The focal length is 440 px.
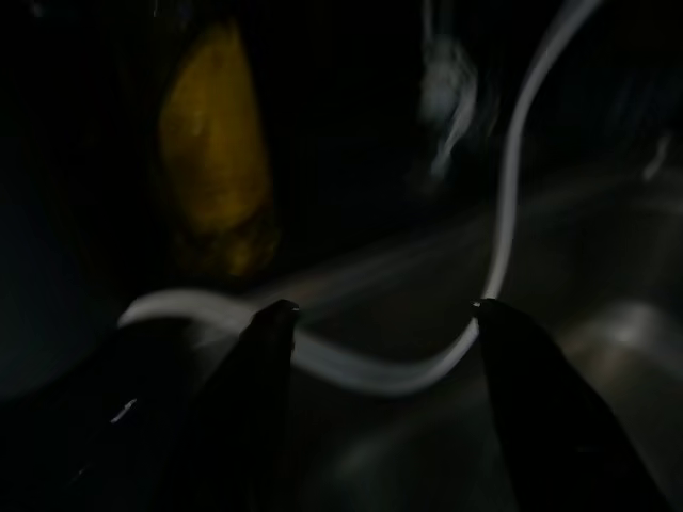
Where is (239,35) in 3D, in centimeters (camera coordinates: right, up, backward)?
(-6.7, 13.9, -27.2)

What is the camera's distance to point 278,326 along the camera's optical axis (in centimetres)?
9.5

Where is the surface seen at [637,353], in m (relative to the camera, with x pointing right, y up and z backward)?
(0.342, -0.115, -0.506)

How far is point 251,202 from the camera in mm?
329

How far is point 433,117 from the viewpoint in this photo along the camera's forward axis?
378 millimetres

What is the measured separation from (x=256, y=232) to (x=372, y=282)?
0.103m

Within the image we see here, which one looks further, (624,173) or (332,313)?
(624,173)

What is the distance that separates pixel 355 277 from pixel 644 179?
0.351 metres

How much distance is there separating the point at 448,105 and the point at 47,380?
0.344 metres

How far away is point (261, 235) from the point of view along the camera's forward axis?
34.5 centimetres

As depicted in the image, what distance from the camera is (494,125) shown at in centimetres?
36.3

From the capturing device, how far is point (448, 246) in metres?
0.391

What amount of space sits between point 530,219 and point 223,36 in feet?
1.022

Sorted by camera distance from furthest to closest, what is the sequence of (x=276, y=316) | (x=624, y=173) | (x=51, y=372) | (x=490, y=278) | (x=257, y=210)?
(x=624, y=173)
(x=490, y=278)
(x=257, y=210)
(x=51, y=372)
(x=276, y=316)

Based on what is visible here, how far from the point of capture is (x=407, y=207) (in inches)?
15.99

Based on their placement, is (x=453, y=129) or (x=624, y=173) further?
(x=624, y=173)

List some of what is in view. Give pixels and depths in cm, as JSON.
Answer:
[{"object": "yellow soap bottle", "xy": [213, 192], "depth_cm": 31.4}, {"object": "white hose", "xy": [501, 212], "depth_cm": 39.3}]

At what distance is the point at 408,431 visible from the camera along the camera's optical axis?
43.4 centimetres
